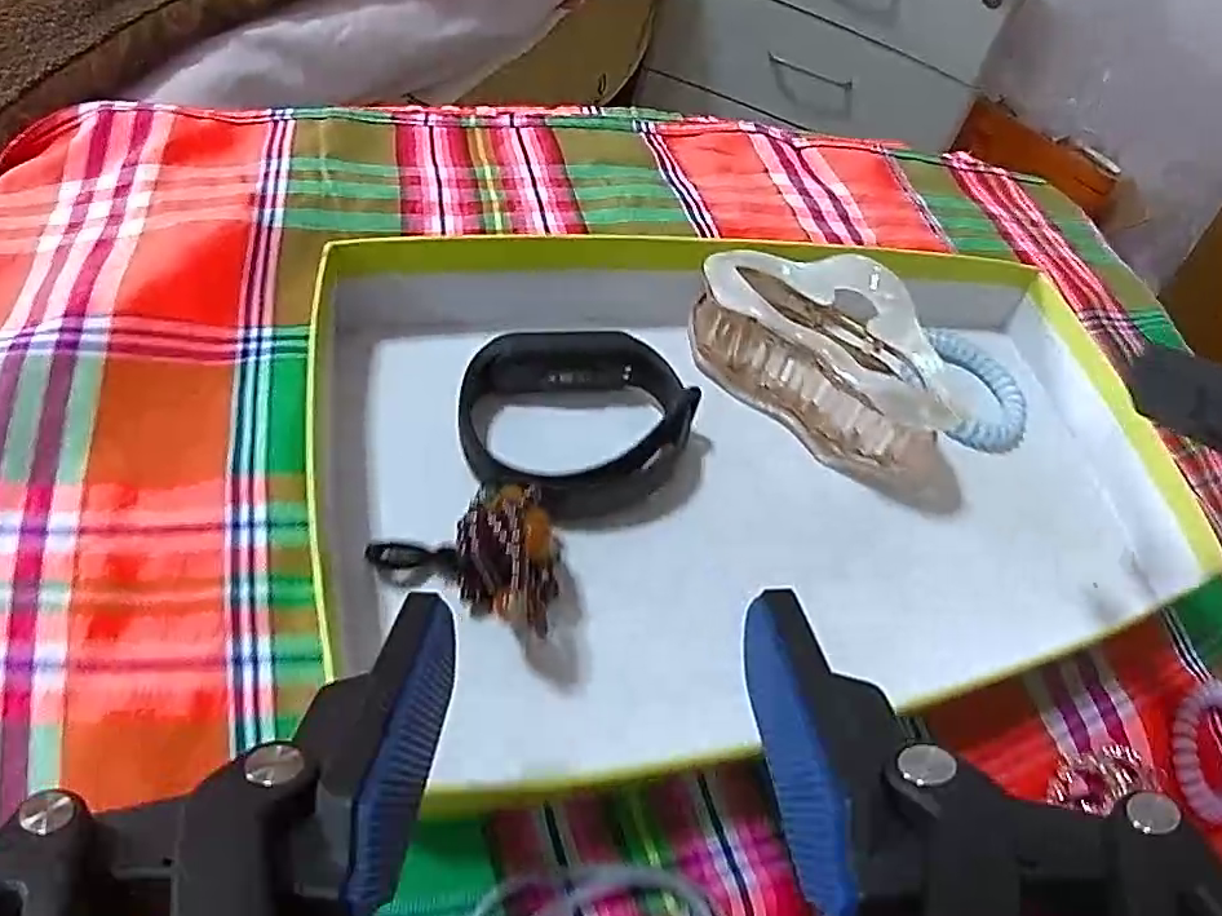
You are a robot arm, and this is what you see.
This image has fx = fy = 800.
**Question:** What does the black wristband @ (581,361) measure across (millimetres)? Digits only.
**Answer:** 64

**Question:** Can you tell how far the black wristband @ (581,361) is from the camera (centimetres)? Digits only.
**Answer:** 22.3

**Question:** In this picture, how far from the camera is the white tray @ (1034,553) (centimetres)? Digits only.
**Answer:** 23.4

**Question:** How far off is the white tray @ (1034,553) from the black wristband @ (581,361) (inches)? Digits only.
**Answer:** 6.4

